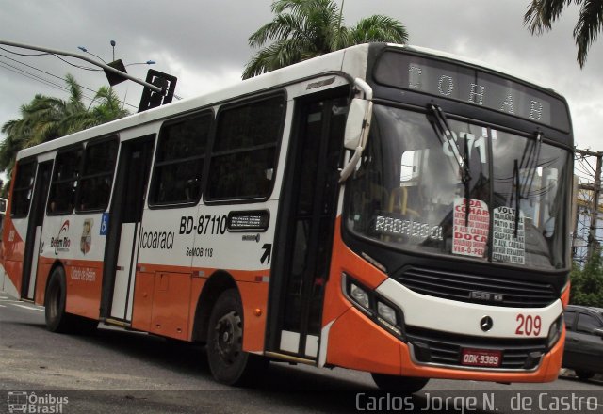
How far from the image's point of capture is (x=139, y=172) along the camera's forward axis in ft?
39.7

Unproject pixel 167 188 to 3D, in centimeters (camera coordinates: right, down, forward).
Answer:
(-167, -23, 1096)

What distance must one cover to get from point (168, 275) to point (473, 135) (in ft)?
14.4

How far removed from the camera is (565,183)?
8.38 metres

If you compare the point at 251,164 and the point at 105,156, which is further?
the point at 105,156

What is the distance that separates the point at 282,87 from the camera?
8852 mm

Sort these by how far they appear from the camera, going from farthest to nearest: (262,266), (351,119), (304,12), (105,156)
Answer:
(304,12) → (105,156) → (262,266) → (351,119)

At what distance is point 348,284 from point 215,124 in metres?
3.33

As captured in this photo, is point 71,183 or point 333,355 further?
point 71,183

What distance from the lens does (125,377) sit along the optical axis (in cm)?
924

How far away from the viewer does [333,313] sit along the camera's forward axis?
24.5ft

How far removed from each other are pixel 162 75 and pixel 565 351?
11904 millimetres

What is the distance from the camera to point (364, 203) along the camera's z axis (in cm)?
746

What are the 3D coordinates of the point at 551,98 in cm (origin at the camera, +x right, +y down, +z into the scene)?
(243, -106, 857)

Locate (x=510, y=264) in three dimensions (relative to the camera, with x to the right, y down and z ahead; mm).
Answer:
(1817, 505, 7672)

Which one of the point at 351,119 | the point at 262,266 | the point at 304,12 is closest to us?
the point at 351,119

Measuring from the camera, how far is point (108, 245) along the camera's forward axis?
1238cm

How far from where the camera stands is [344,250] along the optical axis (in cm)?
745

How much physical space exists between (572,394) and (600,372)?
4.96 meters

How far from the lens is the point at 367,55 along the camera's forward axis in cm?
776

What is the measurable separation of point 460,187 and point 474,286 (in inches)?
33.6

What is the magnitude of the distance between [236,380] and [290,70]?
10.4 feet

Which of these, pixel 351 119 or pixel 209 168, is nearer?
pixel 351 119
